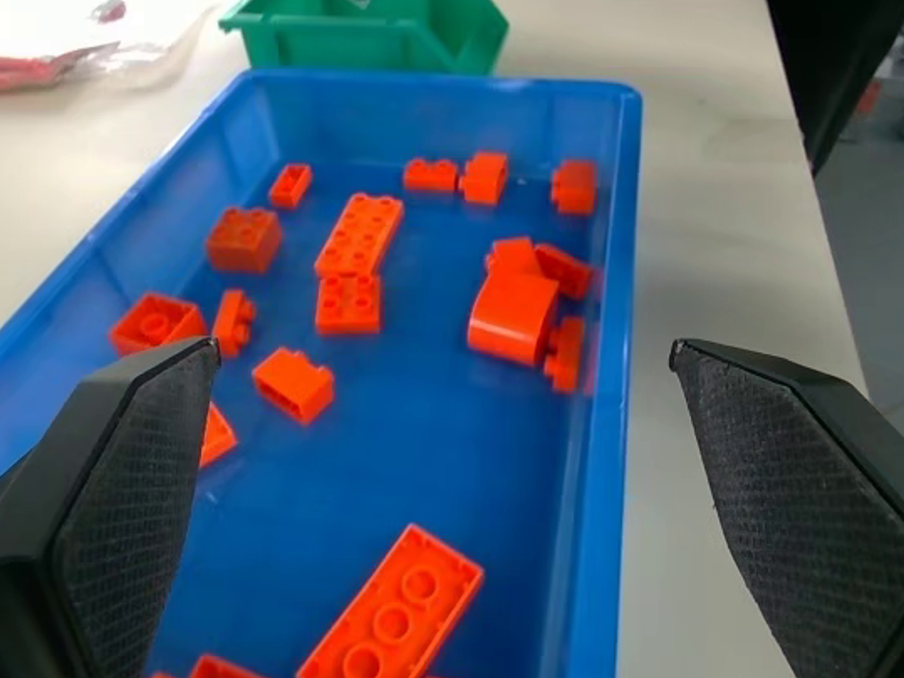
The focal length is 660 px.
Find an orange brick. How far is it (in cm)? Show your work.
Location: (369, 663)
Edges: (354, 600), (431, 658)
Apparent size = sqrt((431 - 354)^2 + (658 - 600)^2) = 96 px
Physical size ≈ 2.9 cm
Depth = focal length * physical size / apparent size = 660 * 2.9 / 96 = 19.9 cm
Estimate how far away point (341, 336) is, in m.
0.299
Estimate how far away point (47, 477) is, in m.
0.062
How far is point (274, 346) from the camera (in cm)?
29.8
